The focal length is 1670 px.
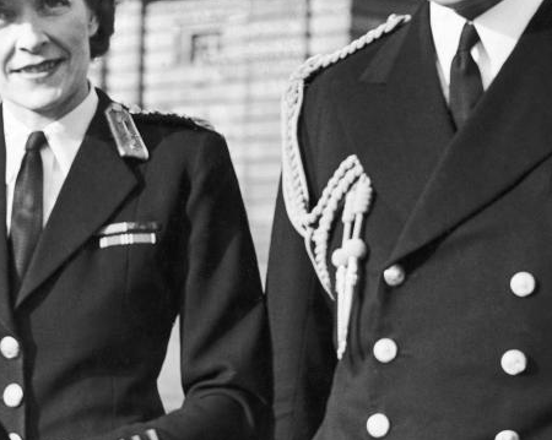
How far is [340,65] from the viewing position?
2797 mm

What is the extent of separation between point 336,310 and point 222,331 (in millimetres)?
261

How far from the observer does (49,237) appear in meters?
2.92

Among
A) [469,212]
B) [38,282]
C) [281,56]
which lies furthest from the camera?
[281,56]

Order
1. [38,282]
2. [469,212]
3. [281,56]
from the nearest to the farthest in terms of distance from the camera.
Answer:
1. [469,212]
2. [38,282]
3. [281,56]

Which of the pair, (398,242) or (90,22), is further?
(90,22)

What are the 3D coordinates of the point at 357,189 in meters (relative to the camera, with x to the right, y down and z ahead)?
(0.13, -0.05, 2.60)

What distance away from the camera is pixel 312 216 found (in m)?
2.67

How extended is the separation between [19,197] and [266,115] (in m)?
18.6

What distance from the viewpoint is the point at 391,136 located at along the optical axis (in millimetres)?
2566

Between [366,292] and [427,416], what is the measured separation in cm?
23

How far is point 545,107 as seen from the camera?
2.49m

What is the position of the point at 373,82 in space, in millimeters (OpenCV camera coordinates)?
(156, -219, 2653)

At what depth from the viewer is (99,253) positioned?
9.57ft

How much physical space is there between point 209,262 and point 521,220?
662 mm

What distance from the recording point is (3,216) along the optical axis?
9.72 feet

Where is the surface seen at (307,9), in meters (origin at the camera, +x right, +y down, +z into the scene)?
(0.41, -2.76, 21.73)

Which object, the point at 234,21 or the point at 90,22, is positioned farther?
the point at 234,21

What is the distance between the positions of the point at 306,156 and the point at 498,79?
16.3 inches

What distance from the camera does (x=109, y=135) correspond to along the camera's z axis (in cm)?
301

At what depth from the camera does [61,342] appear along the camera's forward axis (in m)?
2.88

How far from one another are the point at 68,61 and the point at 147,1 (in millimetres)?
21549
